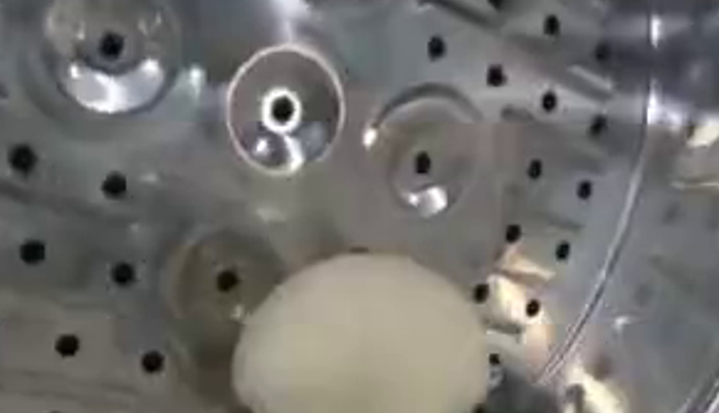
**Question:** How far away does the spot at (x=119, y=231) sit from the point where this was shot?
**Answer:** Its depth is about 217 millimetres.

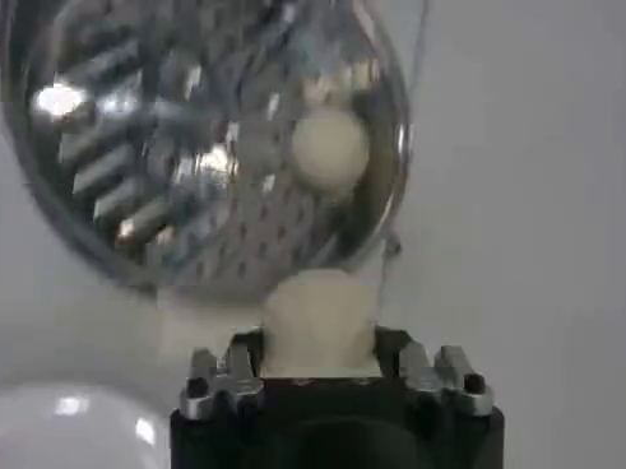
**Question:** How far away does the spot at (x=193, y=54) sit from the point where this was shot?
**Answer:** Its depth is about 348 millimetres.

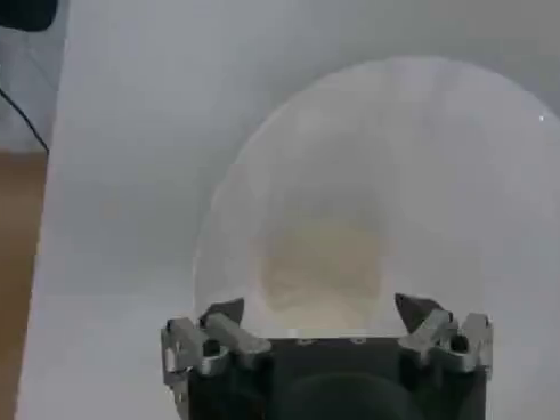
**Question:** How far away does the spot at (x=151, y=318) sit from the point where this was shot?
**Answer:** Its depth is about 251 millimetres.

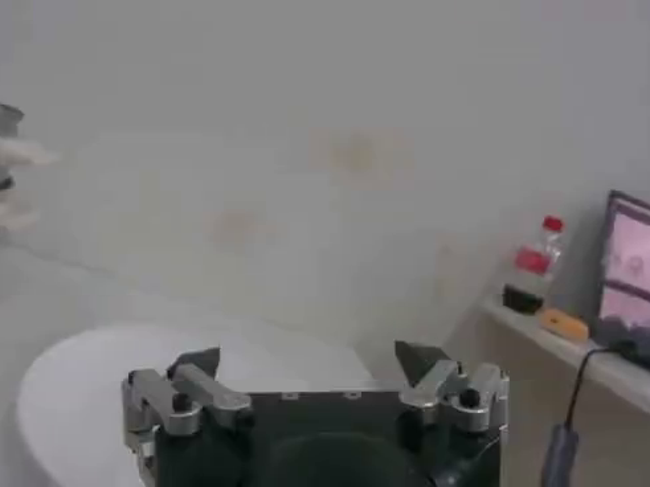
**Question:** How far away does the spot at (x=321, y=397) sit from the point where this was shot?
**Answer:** Its depth is about 135 millimetres.

